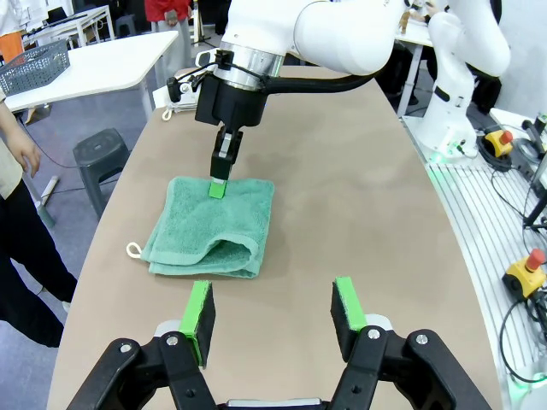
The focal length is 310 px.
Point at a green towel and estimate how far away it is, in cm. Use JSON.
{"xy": [203, 234], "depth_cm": 45.0}
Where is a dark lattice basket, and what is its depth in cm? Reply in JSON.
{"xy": [40, 64], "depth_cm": 84.6}
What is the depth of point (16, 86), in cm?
87.9
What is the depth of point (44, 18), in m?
2.427
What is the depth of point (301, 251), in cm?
44.0
